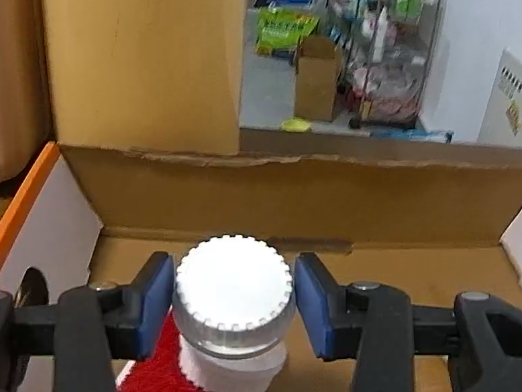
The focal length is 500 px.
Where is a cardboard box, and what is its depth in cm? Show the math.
Pixel: (318, 62)
Opposite edges: (296, 76), (337, 79)
Size in pixels = √((337 − 296)² + (79 − 76)²) = 41 px
Actual size ≈ 17.0 cm
Depth = focal length × actual size / size in pixels = 500 × 17.0 / 41 = 207.3 cm
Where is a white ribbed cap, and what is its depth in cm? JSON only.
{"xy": [232, 307], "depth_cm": 13.3}
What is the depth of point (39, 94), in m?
0.33
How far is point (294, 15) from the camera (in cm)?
253.7
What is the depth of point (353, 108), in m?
2.09
